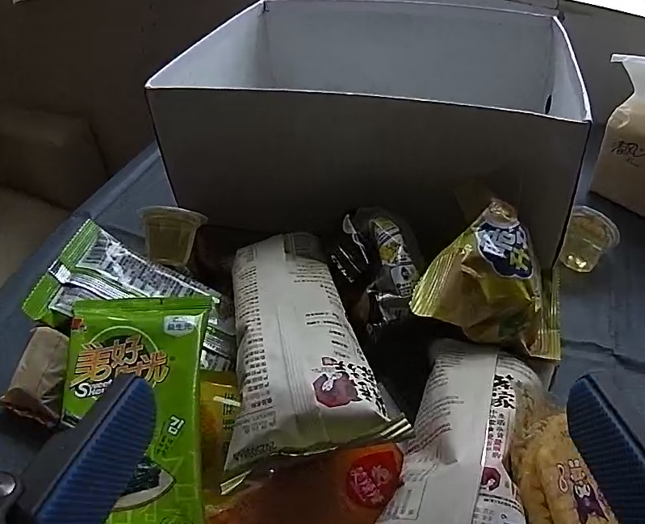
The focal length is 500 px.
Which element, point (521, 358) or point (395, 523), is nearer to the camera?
point (395, 523)

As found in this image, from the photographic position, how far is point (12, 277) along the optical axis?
365 mm

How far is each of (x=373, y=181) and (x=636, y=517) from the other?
10.28 inches

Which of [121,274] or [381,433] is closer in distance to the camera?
[381,433]

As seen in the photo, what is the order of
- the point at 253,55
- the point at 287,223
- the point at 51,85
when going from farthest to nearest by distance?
1. the point at 51,85
2. the point at 253,55
3. the point at 287,223

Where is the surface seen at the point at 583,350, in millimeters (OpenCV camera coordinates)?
(158, 56, 271)

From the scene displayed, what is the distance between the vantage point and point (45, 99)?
2.803 ft

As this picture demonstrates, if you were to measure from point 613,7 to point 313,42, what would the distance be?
30.4 cm

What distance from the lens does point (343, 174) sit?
0.31 m

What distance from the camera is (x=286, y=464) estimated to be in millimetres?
190

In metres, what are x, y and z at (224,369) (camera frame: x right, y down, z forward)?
(-0.052, 0.057, 0.255)

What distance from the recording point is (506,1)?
41.7 centimetres

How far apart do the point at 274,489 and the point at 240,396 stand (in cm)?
5.2

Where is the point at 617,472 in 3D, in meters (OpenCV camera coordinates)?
(0.057, 0.042, 0.079)

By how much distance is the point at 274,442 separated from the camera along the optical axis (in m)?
0.19

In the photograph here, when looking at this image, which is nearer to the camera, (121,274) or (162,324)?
(162,324)

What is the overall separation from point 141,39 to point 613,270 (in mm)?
673

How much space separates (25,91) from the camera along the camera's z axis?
2.858 ft

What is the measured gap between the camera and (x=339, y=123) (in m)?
0.29

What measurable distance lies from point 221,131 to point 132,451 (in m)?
0.25

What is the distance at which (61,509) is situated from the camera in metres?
0.07

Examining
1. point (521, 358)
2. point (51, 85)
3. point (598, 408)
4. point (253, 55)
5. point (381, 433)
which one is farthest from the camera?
point (51, 85)

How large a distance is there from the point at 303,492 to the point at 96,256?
0.599ft
